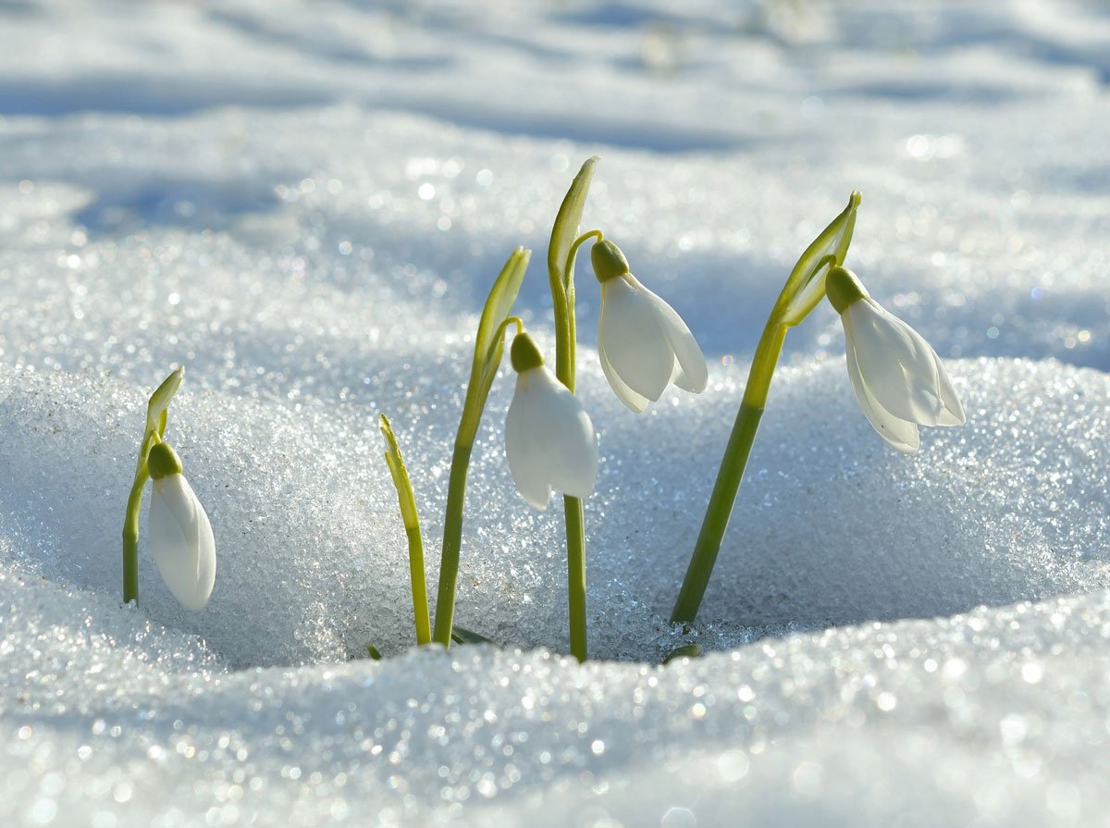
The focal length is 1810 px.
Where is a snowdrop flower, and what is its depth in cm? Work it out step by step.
Pixel: (890, 367)
Edge pixels: (832, 270), (926, 423)
Apparent size = √((926 − 832)² + (423 − 270)²) = 180 px
Physical size ≈ 2.9 cm
Distance from the camera = focal length × physical size / apparent size = 1810 × 2.9 / 180 = 29.2 cm
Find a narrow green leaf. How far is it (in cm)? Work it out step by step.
Pixel: (411, 532)
Edge pixels: (382, 414), (428, 640)
Apparent size = √((428 − 382)² + (640 − 414)²) = 231 px
Physical size ≈ 3.9 cm
Distance from the camera = focal length × physical size / apparent size = 1810 × 3.9 / 231 = 30.6 cm
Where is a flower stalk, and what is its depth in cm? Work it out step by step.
Pixel: (565, 373)
Edge pixels: (578, 657), (583, 165)
Apparent size = √((583 − 578)² + (657 − 165)²) = 492 px
Physical size ≈ 8.4 cm
Distance from the camera = focal length × physical size / apparent size = 1810 × 8.4 / 492 = 30.9 cm
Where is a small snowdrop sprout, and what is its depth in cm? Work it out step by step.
Pixel: (141, 478)
Edge pixels: (123, 600), (178, 367)
Apparent size = √((178 − 123)² + (600 − 367)²) = 239 px
Physical size ≈ 4.1 cm
Distance from the camera = focal length × physical size / apparent size = 1810 × 4.1 / 239 = 31.1 cm
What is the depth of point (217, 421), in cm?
36.8
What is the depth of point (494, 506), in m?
0.371
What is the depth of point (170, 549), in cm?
29.0
